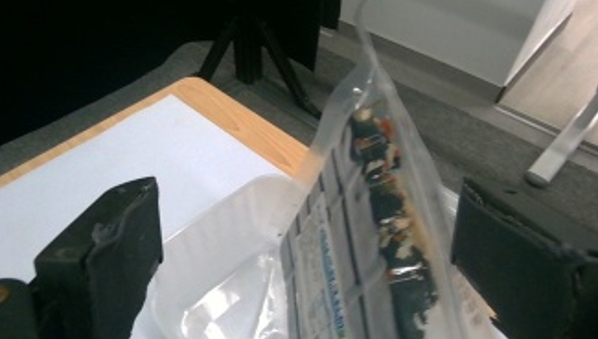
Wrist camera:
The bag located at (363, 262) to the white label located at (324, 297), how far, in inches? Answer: It's about 2.1 inches.
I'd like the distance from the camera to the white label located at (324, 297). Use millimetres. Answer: It's about 230 millimetres away.
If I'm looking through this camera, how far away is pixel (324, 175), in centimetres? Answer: Its depth is about 25.3 centimetres.
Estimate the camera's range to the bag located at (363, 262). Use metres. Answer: 0.189 metres, roughly.
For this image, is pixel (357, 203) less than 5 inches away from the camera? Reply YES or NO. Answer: NO
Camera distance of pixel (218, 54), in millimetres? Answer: About 1518 millimetres from the camera.
